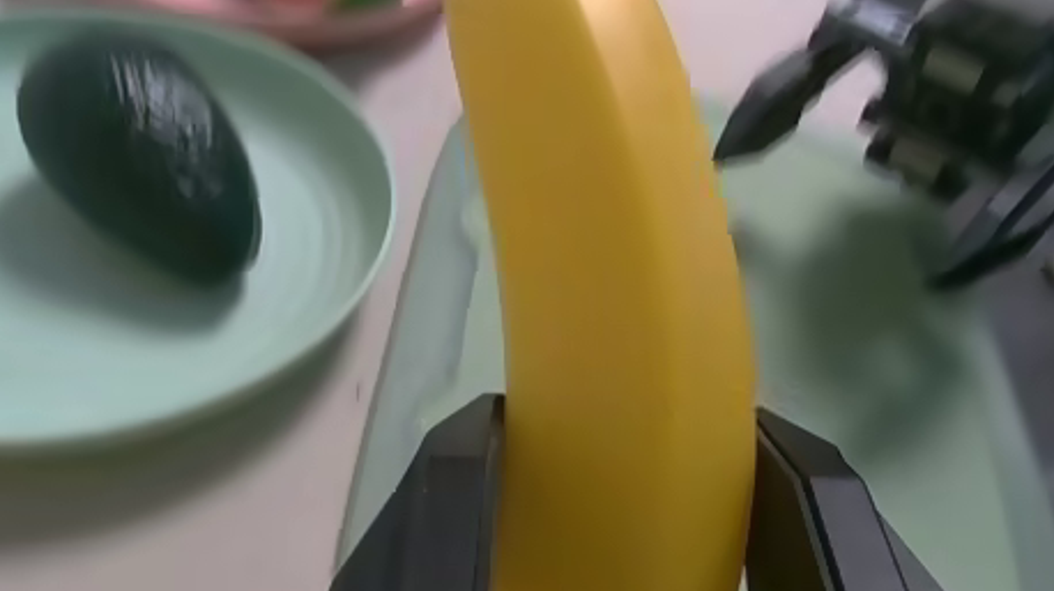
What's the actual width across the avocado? ~5.3 cm
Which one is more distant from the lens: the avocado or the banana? the avocado
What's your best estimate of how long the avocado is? ~8.2 cm
